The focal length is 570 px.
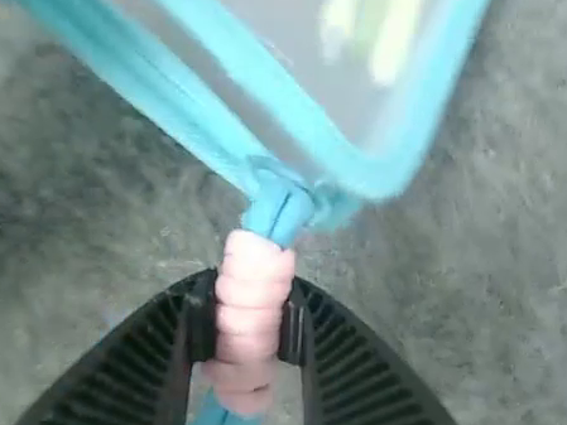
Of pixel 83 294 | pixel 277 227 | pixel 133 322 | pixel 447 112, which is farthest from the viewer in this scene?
pixel 447 112

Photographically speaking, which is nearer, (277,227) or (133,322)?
(133,322)

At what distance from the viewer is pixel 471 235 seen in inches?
9.73

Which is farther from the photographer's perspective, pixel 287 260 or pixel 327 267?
pixel 327 267

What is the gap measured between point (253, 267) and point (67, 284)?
123 mm

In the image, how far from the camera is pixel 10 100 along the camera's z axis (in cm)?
22.1

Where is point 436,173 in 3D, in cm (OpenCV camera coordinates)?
(6.6, -1.7, 24.6)

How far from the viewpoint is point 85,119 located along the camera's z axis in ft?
0.74

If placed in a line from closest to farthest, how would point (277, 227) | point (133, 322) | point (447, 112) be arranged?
point (133, 322) → point (277, 227) → point (447, 112)

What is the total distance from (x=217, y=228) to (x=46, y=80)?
89mm

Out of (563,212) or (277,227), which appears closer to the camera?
(277,227)

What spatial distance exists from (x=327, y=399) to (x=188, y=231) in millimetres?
142

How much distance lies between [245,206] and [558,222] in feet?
0.46

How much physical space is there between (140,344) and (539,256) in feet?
0.66

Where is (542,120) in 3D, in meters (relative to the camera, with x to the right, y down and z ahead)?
(0.119, -0.042, 0.262)

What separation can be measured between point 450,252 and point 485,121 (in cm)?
6.2

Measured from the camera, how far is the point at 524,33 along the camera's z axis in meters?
0.27

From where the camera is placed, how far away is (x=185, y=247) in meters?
0.23

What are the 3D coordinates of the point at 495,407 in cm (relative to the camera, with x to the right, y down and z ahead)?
(9.0, 8.3, 24.4)

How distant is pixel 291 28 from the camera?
0.22 metres

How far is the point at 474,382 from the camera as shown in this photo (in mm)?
243

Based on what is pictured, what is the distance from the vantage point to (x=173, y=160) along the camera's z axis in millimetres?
229

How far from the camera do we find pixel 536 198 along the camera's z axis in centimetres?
25.4
